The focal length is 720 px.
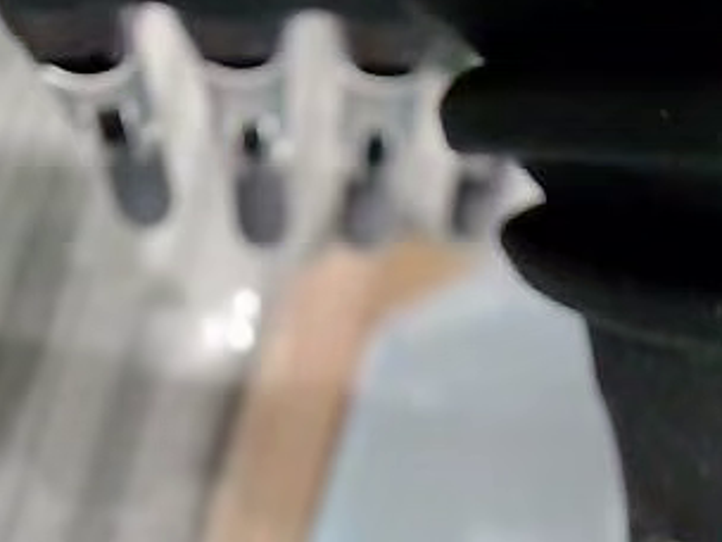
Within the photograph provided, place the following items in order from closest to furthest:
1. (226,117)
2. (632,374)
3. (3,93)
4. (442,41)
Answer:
(632,374) < (442,41) < (226,117) < (3,93)

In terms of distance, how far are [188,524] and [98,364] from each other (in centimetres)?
14.3

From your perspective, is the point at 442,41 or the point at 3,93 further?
the point at 3,93

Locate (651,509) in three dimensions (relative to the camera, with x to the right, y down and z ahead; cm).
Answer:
(3.0, 2.5, 7.5)

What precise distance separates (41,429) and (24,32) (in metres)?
0.454

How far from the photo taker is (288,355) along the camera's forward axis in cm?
51.7

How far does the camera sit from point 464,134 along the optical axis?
7.7cm

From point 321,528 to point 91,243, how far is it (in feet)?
0.956

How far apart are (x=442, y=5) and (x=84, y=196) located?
513 millimetres

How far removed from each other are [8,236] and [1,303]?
4.9cm

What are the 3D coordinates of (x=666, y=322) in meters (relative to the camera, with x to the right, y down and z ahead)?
(0.025, 0.004, 0.061)

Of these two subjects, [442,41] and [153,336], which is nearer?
[442,41]

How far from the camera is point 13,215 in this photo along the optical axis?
507mm

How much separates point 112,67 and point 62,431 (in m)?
0.440

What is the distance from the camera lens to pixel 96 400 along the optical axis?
511 mm

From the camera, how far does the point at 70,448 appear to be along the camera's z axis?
0.495 meters

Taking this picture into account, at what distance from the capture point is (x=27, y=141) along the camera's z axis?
1.710 feet

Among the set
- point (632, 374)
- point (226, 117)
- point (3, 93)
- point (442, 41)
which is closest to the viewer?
point (632, 374)

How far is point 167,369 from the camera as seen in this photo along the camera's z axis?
1.779 feet

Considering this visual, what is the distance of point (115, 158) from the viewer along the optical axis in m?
0.146

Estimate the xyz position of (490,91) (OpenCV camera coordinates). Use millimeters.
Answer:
(12, -16, 71)

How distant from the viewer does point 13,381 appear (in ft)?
1.592

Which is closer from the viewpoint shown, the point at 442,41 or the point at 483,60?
the point at 483,60
